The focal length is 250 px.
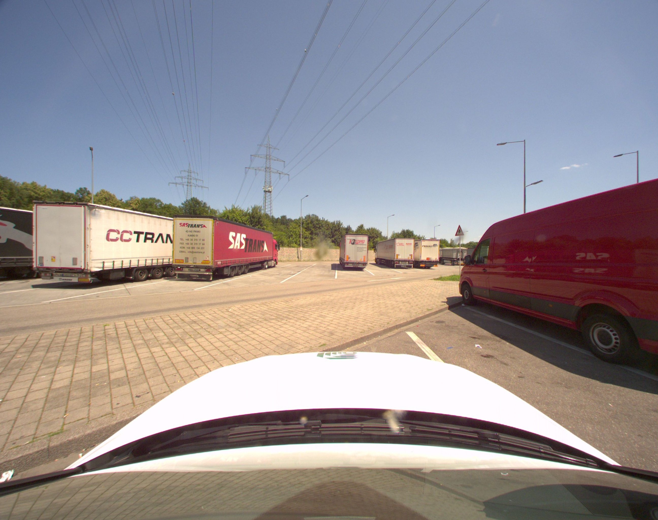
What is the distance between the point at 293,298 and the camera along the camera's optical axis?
8184mm

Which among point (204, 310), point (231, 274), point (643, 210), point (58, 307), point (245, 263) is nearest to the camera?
point (643, 210)

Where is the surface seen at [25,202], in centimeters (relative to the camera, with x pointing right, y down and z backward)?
(-9187, -1636, -7343)

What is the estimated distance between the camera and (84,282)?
11708 millimetres

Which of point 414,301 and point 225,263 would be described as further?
point 225,263

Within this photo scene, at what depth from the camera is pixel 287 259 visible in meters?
46.6

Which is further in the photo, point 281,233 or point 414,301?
point 281,233

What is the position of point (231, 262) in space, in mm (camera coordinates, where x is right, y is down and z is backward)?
(-7329, 312, -17752)

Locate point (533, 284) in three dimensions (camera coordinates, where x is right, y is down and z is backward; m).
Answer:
(4.07, 0.53, -5.01)

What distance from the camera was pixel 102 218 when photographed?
1205cm

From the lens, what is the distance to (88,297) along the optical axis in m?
9.88

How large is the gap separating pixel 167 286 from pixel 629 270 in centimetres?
1625

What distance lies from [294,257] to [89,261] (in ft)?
120

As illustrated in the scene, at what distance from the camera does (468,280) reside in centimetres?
791

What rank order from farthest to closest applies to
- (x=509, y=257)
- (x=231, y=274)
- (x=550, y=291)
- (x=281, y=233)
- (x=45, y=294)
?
(x=281, y=233)
(x=231, y=274)
(x=45, y=294)
(x=509, y=257)
(x=550, y=291)

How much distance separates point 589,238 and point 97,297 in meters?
15.1

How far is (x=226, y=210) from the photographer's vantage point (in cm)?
4512

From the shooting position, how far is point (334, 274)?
22248 millimetres

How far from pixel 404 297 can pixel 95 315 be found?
29.9 feet

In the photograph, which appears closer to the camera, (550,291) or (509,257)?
(550,291)

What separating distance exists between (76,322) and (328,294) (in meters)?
6.79

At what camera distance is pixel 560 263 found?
14.4 feet

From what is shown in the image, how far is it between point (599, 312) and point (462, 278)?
4.65 meters
